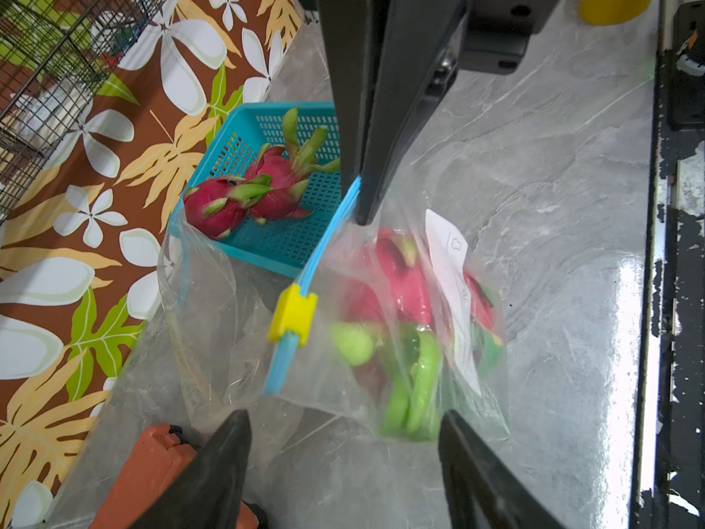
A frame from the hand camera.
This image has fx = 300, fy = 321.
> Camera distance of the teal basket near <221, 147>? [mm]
approximately 532 mm
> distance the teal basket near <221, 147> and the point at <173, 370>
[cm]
approximately 37.7 cm
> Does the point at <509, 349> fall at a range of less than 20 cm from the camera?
no
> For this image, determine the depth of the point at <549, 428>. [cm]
approximately 31.1 cm
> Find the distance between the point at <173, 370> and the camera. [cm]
approximately 49.7 cm
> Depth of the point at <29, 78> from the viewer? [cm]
approximately 38.4 cm
